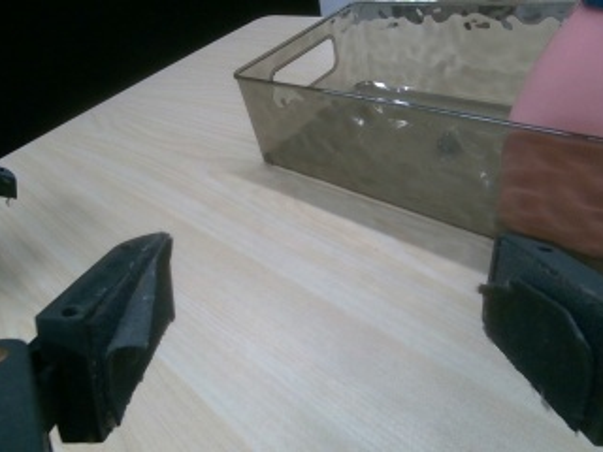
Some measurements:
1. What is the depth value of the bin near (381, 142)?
23.9 centimetres
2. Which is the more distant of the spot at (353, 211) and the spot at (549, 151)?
the spot at (353, 211)
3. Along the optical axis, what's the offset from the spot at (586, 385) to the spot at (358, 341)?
13.7 centimetres
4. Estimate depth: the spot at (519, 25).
29.8 centimetres
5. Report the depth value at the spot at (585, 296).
7.1 centimetres
